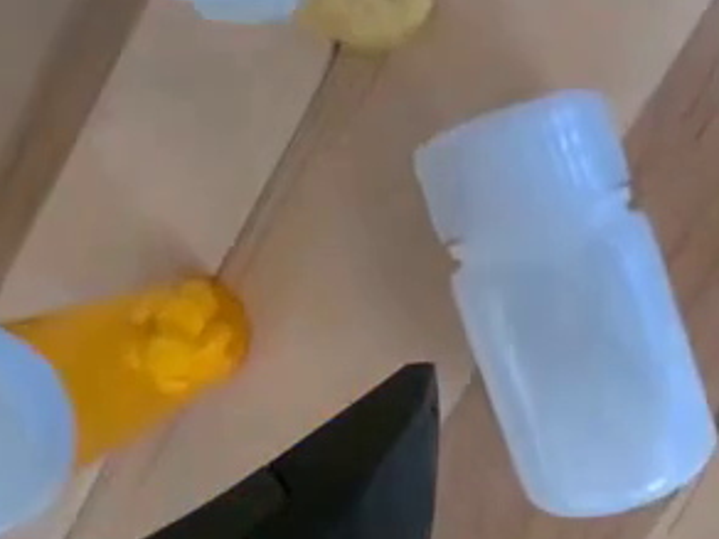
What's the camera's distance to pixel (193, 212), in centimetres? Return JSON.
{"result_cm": 16}
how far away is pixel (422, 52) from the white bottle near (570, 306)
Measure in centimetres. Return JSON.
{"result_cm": 6}
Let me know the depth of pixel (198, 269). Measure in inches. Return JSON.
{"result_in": 6}
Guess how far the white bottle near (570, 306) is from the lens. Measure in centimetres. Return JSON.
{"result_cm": 10}
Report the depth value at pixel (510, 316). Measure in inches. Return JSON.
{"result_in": 4}
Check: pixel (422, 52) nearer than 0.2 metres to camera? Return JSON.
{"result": true}
